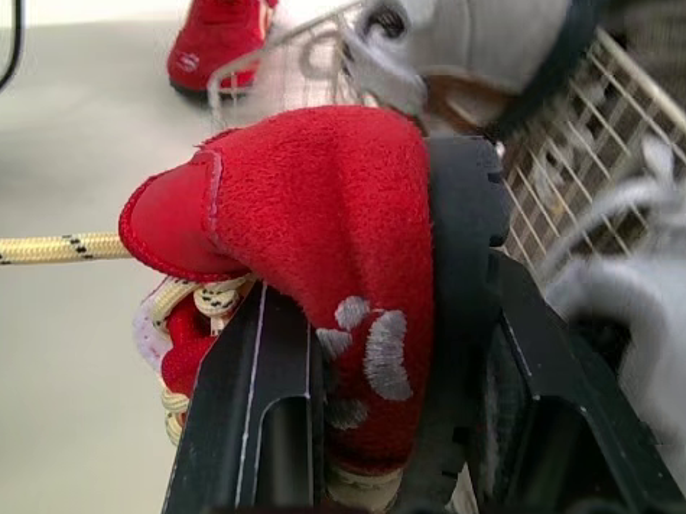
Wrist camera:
What's the depth of the surface at (x=345, y=251) in this frame? Answer: 6.8 centimeters
Can you tell how far the surface at (x=543, y=109) is from the camera? Answer: 21.0 centimeters
Say the depth of the surface at (x=249, y=247). Answer: 7.1 centimeters
Distance from camera to the surface at (x=428, y=344): does it exceed 4.6 centimeters? True or false? Answer: True
The surface at (x=345, y=251) from the surface at (x=220, y=67), distance? Answer: 38.2 centimeters
From the viewpoint of this shot, is the surface at (x=537, y=364) under 3 centimeters away? True or false? Answer: False
Which of the surface at (x=448, y=160) and the surface at (x=220, y=67) is the camera farther from? Answer: The surface at (x=220, y=67)
